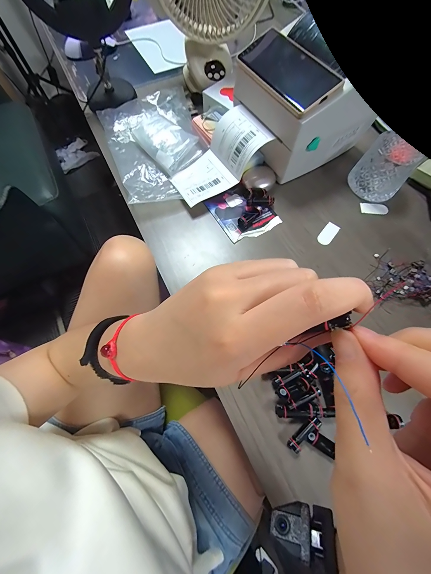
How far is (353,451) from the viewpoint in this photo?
0.320 feet

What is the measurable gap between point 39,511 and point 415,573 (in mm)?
232

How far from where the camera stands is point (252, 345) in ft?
0.34

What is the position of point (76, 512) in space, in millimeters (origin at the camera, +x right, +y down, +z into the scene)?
(-110, 179, 189)

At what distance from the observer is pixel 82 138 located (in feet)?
4.95

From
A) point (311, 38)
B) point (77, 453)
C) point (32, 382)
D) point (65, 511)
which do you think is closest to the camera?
point (65, 511)

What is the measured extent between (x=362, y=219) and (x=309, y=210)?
0.315 feet

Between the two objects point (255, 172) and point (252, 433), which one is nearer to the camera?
point (252, 433)

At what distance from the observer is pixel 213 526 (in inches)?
14.55

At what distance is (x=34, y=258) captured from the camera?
35.85 inches

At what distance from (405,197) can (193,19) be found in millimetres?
517

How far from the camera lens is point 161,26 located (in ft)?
2.15

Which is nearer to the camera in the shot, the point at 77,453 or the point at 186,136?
the point at 77,453

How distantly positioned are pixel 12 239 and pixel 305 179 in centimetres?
96.6

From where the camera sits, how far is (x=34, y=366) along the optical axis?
26.6 centimetres

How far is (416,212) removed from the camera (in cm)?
43.8

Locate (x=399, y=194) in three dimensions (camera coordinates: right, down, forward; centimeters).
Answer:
(35.0, -17.6, 45.4)

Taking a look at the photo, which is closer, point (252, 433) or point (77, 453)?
point (77, 453)

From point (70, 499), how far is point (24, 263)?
0.96 meters

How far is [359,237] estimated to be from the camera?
42.1cm

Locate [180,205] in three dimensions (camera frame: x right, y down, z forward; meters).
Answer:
(-0.064, -0.147, 0.431)

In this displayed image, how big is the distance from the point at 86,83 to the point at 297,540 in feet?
2.76

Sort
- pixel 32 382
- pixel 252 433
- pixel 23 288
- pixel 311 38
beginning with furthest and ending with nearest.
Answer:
1. pixel 23 288
2. pixel 311 38
3. pixel 252 433
4. pixel 32 382
